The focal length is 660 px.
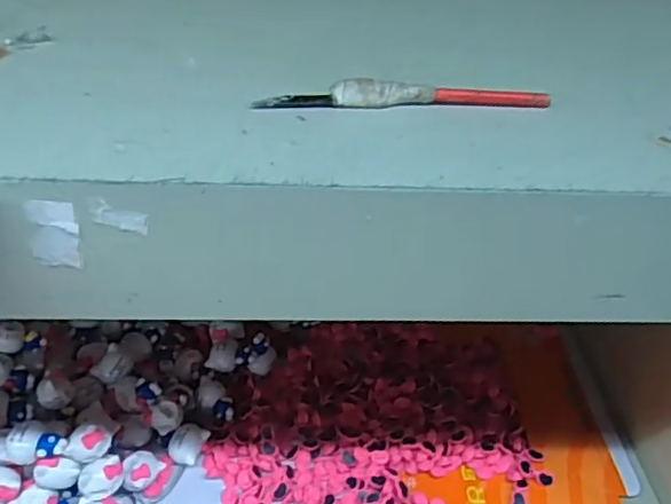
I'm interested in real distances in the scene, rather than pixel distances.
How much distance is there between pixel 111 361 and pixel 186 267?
24.5 centimetres

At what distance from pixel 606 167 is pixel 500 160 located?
37mm

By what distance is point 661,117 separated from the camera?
275 millimetres

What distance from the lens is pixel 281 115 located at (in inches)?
10.19

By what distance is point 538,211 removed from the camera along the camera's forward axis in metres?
0.229

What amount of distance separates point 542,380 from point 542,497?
11.1 cm

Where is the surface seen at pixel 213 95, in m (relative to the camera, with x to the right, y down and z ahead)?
(-0.049, -0.063, 0.268)

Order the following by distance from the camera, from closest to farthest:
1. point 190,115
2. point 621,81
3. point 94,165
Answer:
point 94,165 < point 190,115 < point 621,81

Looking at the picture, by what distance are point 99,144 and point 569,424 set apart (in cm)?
39.4

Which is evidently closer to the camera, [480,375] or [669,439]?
[669,439]

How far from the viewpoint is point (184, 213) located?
22.0 cm

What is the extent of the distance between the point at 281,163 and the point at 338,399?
0.923 ft

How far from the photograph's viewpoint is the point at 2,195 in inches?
8.31

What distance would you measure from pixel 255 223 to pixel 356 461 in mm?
262

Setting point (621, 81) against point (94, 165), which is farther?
point (621, 81)

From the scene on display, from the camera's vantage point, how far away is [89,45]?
0.304 metres

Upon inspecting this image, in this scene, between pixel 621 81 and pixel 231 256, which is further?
pixel 621 81

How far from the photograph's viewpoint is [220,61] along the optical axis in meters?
0.300

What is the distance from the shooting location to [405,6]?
14.63 inches

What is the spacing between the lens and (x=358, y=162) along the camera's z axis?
0.232 meters

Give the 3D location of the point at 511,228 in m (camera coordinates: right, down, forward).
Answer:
(0.062, -0.008, 0.235)

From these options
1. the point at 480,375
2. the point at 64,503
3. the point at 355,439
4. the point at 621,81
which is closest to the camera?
the point at 621,81

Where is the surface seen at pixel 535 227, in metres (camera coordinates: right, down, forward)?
(0.071, -0.009, 0.234)
